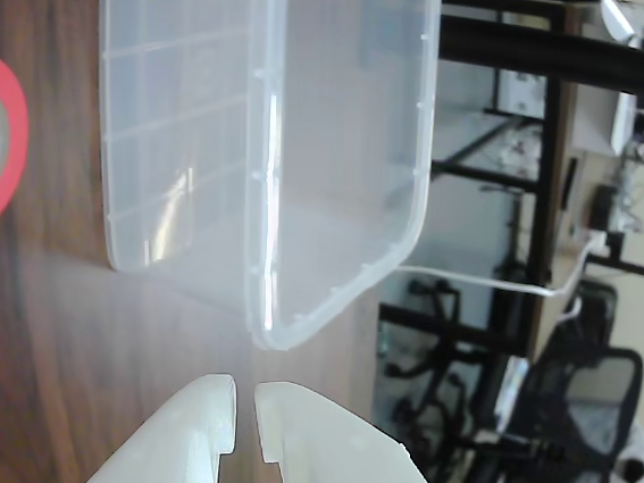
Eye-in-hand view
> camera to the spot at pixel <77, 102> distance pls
~0.184 m.
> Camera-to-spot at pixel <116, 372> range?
~0.230 m.
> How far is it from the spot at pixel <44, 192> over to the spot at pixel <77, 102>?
~0.038 m.
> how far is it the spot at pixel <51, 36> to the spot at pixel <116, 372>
~0.156 m.
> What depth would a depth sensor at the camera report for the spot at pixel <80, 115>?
~0.186 m.
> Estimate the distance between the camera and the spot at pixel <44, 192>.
~0.183 m.
